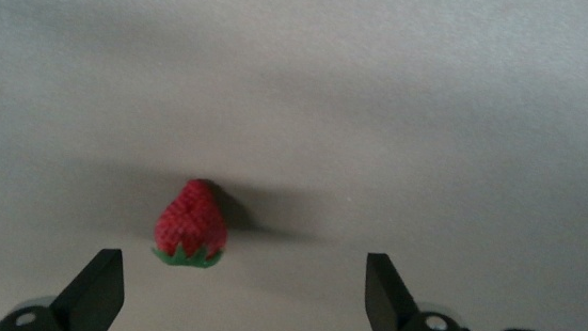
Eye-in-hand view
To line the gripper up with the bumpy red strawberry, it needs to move 2 centimeters to the left.
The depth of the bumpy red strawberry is 17 centimeters.
